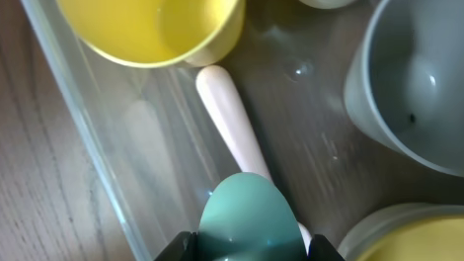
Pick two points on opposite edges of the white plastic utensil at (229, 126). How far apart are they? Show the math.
True span ≈ 1.9 cm
Edge pixels: (219, 131), (247, 119)
Apparent span = √((247 − 219)² + (131 − 119)²) = 30 px
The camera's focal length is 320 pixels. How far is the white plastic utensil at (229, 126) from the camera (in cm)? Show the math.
Depth = focal length × true span / apparent span = 320 × 1.9 / 30 = 20.3 cm
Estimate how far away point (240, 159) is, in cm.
20.0
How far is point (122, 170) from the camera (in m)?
0.218
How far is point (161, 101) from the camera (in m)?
0.211
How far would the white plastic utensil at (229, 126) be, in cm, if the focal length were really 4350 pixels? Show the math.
Depth = focal length × true span / apparent span = 4350 × 1.9 / 30 = 275.5 cm
